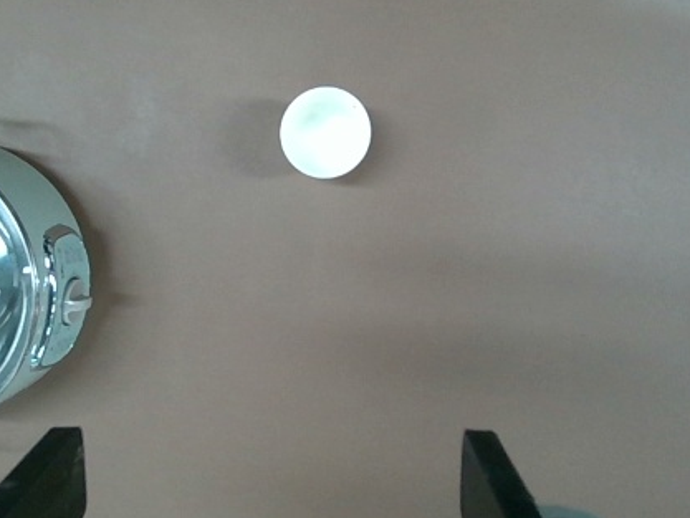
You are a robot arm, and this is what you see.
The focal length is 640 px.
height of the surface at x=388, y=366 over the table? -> 0.0 centimetres
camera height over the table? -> 63.1 centimetres
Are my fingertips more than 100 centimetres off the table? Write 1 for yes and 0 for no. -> 0
